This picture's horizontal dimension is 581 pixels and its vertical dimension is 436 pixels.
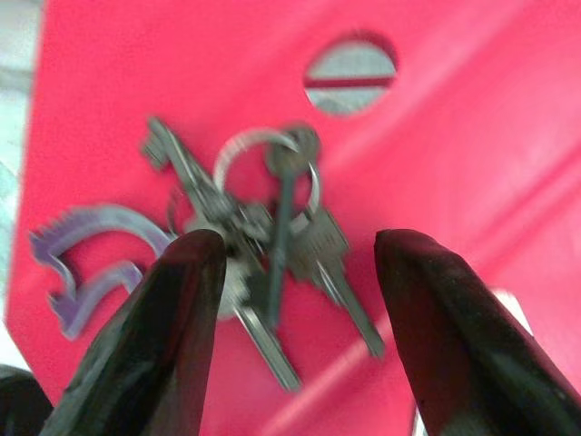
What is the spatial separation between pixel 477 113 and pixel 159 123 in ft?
0.323

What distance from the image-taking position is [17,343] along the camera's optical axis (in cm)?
13.1

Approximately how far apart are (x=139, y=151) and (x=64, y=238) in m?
0.040

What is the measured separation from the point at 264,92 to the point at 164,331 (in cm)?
8.4

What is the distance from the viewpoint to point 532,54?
0.338ft

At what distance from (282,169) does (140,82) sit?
2.51 inches

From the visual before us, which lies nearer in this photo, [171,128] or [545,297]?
[545,297]

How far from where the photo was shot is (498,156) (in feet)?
0.338

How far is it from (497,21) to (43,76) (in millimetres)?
159

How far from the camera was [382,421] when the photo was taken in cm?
10.1

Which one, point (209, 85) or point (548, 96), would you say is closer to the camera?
point (548, 96)

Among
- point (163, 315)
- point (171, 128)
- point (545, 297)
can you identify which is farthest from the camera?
point (171, 128)

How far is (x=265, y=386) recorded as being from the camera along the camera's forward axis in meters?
0.110

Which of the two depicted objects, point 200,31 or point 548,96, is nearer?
point 548,96

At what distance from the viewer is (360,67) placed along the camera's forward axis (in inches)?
4.52

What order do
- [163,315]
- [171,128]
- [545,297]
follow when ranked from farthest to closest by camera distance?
1. [171,128]
2. [545,297]
3. [163,315]

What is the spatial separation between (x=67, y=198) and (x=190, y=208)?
49 millimetres

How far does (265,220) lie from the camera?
108 mm

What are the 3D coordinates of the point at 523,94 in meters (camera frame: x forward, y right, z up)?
(0.103, 0.068, 0.034)

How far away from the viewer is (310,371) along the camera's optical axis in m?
0.107

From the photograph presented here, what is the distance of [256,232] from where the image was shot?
107mm

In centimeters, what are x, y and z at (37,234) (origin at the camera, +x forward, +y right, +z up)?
(13.0, -8.9, -0.7)

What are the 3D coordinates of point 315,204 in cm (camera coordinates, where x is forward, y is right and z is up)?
(10.6, 0.9, 0.3)
